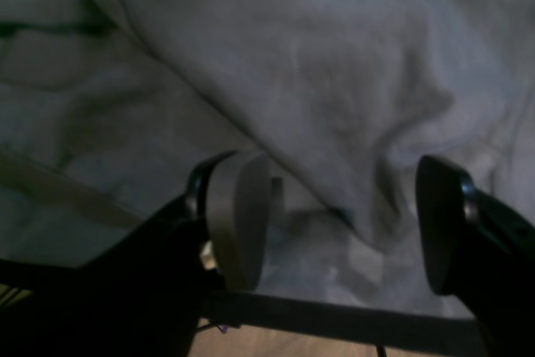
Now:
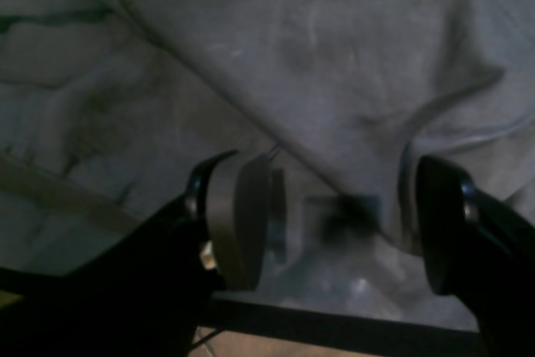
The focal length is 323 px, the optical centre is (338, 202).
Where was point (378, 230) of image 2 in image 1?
[348, 225]
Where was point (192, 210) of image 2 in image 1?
on the gripper
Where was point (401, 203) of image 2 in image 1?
[368, 201]
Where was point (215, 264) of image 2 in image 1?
on the gripper
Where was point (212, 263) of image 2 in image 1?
on the gripper
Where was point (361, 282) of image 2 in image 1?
[333, 272]
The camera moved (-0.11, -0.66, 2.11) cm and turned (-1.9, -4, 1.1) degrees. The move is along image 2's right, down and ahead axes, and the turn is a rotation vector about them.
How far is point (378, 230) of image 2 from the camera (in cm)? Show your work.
In image 1: (348, 225)
Lens distortion: small
Without the rotation = (348, 225) rotated by (1.9, 4, -1.1) degrees = (371, 214)
Shift in y = 214 − 230 = -16 px
Pixels from centre = 214 − 202 = 12 px
Depth = (focal length × move down − pixels from centre × move ahead) / shift = (323 × (-0.66) − 12 × 2.11) / (-16) = (-213.18 − 25.32) / (-16) = -238.5 / (-16) = 14.9 cm
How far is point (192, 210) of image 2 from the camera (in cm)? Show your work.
In image 1: it moves with the camera, so can't triangulate
Depth by eye ≈ 7.6 cm
